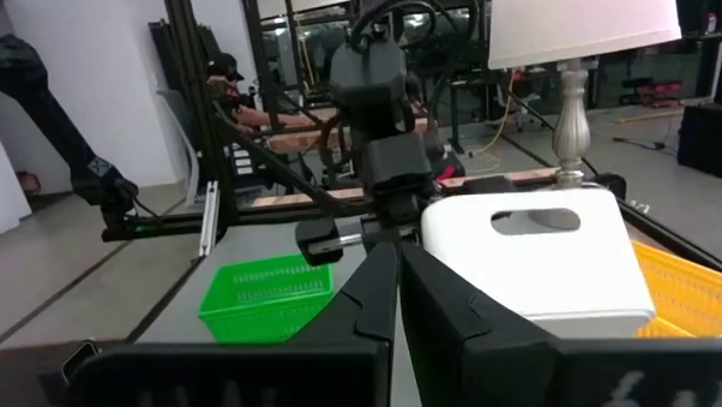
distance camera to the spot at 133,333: 0.5 metres
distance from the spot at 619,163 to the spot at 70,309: 3.7 metres
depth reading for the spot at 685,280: 0.4 metres
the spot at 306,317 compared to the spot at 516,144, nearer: the spot at 306,317
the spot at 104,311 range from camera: 2.0 metres
